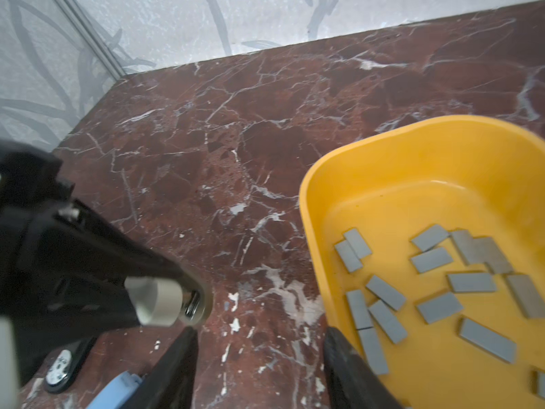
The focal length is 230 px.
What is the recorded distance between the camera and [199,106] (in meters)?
0.441

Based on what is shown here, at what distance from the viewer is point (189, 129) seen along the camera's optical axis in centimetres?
40.9

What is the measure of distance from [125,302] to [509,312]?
0.257m

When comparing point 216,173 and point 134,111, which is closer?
point 216,173

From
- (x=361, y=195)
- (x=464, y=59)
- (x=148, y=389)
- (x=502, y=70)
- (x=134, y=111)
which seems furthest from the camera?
(x=134, y=111)

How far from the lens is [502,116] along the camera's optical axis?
26.2cm

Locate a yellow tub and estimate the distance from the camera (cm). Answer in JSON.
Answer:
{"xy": [399, 159], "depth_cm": 21.9}

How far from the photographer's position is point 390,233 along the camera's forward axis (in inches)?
8.63

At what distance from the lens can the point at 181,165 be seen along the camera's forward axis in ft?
1.180

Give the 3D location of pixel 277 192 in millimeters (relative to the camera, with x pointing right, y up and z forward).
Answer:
(5, 13, 282)

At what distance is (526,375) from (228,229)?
25.1 cm

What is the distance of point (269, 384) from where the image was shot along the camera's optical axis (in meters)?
0.183

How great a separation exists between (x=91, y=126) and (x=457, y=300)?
2.353ft

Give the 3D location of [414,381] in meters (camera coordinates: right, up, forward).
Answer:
(0.096, -0.113, 0.163)

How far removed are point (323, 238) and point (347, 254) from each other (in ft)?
0.084

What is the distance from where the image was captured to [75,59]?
23.31 inches

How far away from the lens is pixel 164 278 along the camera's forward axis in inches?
5.24

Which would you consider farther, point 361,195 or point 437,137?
point 361,195
